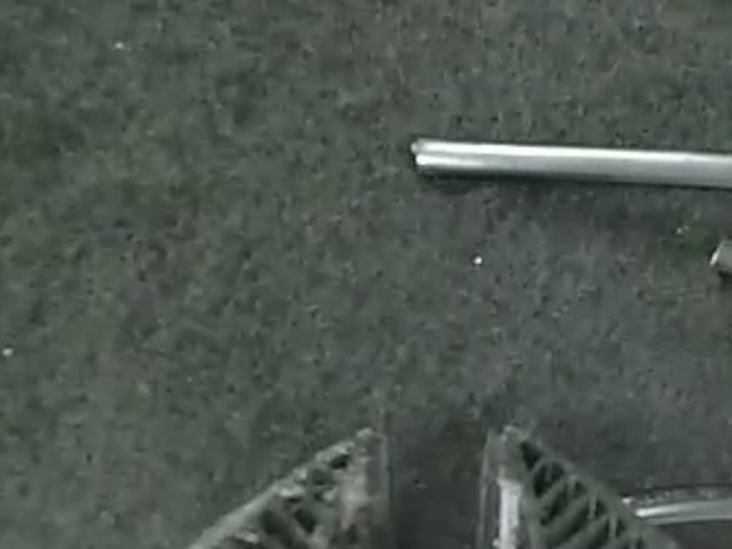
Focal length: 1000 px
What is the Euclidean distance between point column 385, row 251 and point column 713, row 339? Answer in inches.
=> 2.1 inches.
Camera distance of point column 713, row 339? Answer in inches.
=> 6.1 inches.
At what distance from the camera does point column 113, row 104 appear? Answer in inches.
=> 6.0 inches.
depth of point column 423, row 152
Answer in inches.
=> 6.0 inches.
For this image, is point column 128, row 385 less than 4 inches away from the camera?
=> No.
